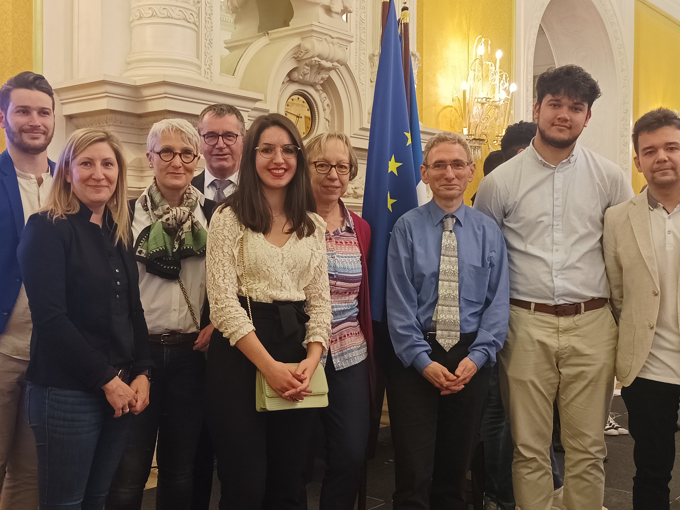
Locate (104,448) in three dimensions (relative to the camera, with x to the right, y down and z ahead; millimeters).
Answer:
(-641, 527, 2040)

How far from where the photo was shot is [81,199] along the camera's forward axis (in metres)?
2.02

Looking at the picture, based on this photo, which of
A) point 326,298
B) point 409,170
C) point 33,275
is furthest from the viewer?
point 409,170

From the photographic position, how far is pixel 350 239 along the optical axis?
8.02 ft

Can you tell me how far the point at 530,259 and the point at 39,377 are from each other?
162cm

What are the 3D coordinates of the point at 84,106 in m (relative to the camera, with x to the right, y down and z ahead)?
(-1.16, -0.68, 3.40)

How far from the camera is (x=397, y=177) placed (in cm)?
320

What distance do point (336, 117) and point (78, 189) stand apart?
10.4 feet

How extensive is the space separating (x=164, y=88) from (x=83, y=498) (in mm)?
1936

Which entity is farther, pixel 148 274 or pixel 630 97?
pixel 630 97

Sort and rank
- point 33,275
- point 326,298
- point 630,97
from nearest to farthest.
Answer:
point 33,275, point 326,298, point 630,97

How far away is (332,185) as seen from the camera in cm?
247

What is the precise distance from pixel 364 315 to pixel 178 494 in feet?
2.65

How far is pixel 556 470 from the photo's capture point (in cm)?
309

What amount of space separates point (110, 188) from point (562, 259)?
4.88 feet

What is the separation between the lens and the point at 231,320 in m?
2.04

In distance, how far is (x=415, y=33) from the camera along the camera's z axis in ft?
19.4

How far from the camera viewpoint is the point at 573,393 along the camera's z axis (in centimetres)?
258

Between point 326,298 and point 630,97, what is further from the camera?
point 630,97

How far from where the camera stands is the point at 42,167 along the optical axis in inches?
90.4

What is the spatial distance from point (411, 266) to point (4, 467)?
141 centimetres

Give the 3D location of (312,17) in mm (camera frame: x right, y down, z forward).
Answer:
(-164, -1430, 4540)
